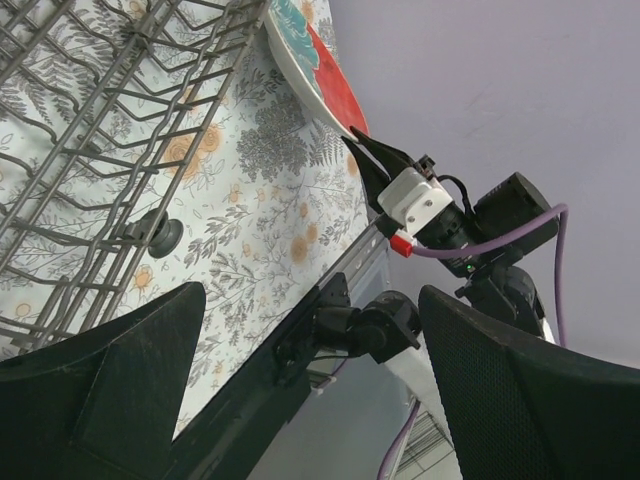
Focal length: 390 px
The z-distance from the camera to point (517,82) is 56 centimetres.
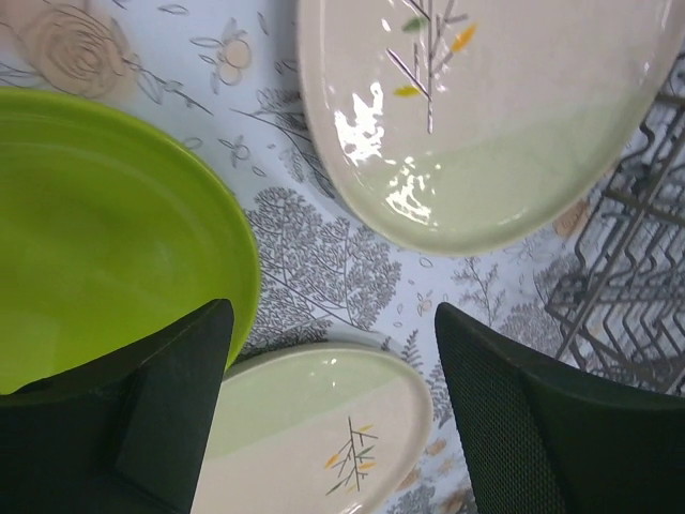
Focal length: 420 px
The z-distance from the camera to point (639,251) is 32 centimetres.
